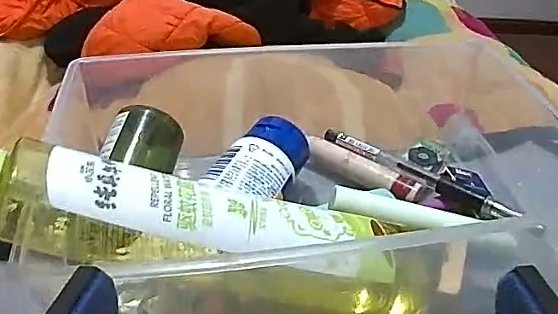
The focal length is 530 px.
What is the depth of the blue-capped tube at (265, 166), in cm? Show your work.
Actual size ≈ 3.7 cm
Endpoints: (235, 141), (289, 186)
Size in the image = √((289 - 235)² + (186 - 141)²) = 70 px
Distance = focal length × actual size / size in the image = 530 × 3.7 / 70 = 28.0 cm
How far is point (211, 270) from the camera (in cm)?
16.3
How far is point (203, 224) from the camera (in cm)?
17.4
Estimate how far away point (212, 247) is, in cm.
17.3
